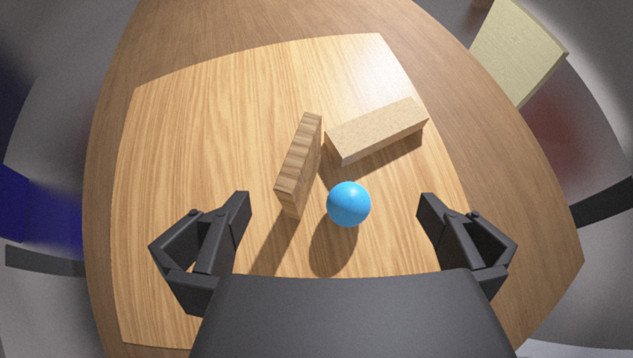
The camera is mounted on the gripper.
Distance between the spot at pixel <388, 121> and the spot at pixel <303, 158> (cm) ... 12.7
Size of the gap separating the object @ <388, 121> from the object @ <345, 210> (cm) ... 2.3
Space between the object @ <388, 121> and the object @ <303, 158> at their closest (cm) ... 1.5
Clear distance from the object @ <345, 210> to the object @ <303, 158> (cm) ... 1.8
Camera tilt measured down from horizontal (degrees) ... 69
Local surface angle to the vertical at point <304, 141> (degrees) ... 90
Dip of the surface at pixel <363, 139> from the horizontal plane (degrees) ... 0
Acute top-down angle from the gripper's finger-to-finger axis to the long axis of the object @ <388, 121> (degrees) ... 29
